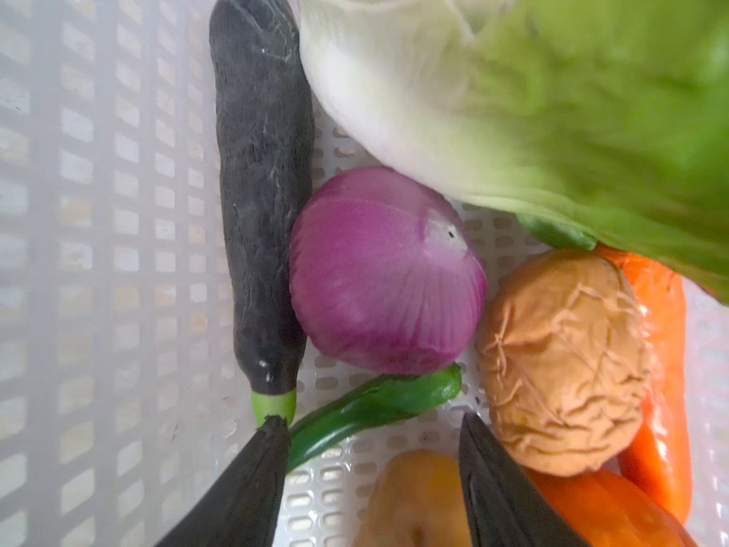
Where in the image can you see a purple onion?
(386, 275)

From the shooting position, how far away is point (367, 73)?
0.093 metres

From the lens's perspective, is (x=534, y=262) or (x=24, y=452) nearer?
(x=24, y=452)

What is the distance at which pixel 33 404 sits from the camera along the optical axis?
0.069 meters

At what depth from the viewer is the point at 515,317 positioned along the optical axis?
0.363 feet

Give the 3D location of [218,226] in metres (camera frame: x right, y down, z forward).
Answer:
(-0.061, -0.019, 0.130)

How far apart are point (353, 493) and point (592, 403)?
10.9 centimetres

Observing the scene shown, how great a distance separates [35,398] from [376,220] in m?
0.091

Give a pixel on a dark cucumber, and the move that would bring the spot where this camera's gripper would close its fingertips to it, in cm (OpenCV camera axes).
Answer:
[264,214], offset (-3.7, -6.7, 1.3)

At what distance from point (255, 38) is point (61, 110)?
63mm

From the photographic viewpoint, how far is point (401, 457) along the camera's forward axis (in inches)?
5.70

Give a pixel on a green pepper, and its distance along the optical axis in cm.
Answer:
[377, 407], 13.2 cm

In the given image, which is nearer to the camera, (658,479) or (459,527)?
(459,527)

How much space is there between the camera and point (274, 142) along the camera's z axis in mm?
109

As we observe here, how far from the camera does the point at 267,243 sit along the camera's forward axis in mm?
110

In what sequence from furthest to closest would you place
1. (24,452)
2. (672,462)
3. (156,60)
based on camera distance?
(672,462), (156,60), (24,452)

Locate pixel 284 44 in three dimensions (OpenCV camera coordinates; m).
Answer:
(-0.029, -0.079, 0.109)

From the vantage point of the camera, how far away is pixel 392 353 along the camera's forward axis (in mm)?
99

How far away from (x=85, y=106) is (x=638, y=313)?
0.178m

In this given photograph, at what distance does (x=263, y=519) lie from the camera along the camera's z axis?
8.0 centimetres
